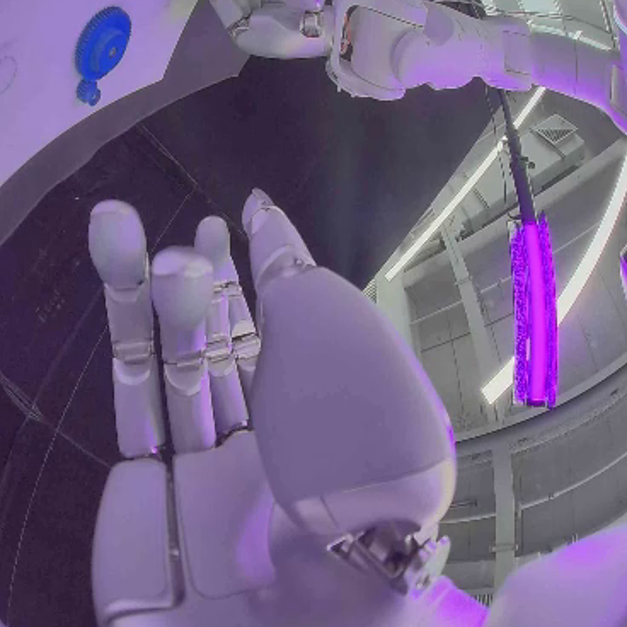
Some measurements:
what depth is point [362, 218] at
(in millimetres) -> 1210
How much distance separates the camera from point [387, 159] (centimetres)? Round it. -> 104
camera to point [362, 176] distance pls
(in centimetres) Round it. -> 107
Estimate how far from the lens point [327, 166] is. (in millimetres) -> 1001
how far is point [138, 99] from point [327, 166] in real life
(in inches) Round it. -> 36
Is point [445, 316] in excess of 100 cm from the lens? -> Yes.
